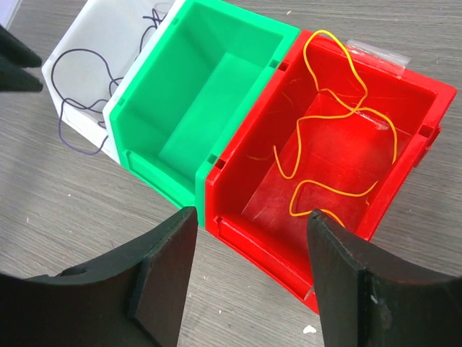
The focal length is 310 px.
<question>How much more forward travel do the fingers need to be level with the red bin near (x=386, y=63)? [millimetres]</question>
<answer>115 mm</answer>
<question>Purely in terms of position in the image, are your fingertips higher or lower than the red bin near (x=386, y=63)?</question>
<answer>lower</answer>
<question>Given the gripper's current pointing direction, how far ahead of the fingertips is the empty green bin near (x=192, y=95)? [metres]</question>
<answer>0.208 m</answer>
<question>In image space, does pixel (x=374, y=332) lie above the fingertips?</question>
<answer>no</answer>
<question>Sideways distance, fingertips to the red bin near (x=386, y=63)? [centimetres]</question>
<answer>right by 9.4 cm</answer>
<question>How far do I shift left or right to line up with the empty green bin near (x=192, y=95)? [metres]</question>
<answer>left by 0.066 m</answer>
